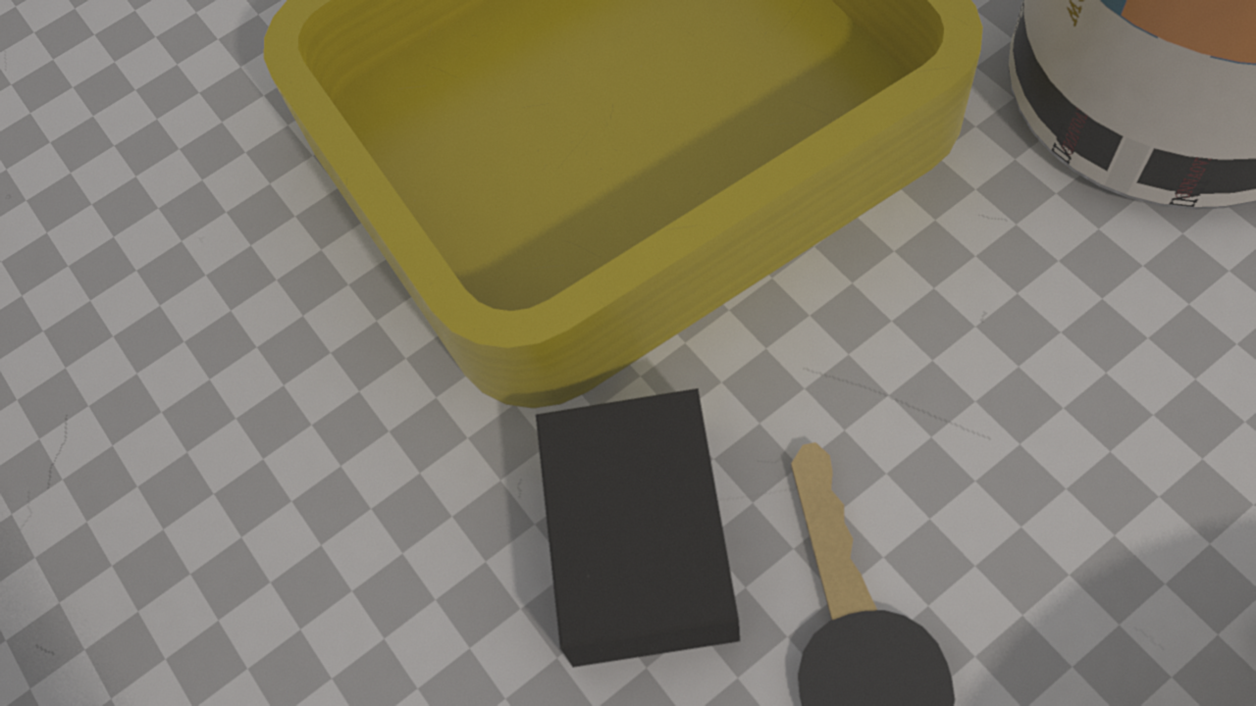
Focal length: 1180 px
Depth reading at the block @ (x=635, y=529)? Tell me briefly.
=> The block @ (x=635, y=529) sits about 0.196 metres away.
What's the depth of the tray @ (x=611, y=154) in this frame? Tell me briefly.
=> Close to 0.246 metres.
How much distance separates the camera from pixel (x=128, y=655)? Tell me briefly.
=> The depth is 0.211 metres.
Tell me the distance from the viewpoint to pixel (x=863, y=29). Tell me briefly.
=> Close to 0.254 metres.
